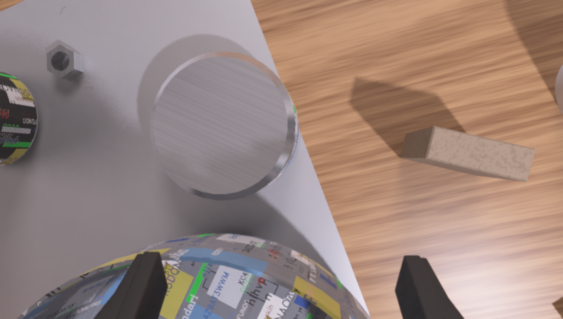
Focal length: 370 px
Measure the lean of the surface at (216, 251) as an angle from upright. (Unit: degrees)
1°

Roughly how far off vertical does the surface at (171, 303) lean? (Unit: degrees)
90°

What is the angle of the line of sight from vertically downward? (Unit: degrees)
6°

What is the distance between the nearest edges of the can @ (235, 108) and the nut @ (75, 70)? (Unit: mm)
69 mm

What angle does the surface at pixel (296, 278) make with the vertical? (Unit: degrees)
0°

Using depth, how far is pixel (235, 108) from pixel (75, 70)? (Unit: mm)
121 mm

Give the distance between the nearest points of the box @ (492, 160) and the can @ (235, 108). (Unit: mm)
64 mm

